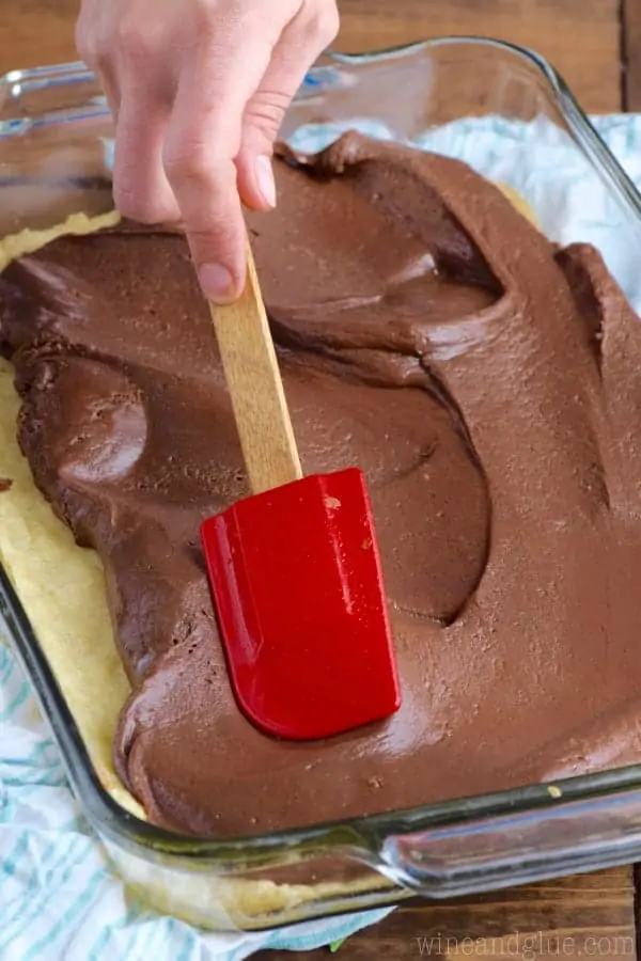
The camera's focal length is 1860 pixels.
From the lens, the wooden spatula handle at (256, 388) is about 62.3 centimeters away.
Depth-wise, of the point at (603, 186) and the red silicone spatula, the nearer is the red silicone spatula.
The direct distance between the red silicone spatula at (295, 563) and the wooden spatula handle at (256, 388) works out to 6.5 centimeters.
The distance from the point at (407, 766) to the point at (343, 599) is 5.6 centimeters.
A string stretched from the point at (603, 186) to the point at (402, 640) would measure 24.9 centimeters.
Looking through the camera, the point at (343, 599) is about 59.0 centimeters away.
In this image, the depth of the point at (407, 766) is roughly 58.8 centimeters.
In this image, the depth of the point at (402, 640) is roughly 61.3 centimeters.
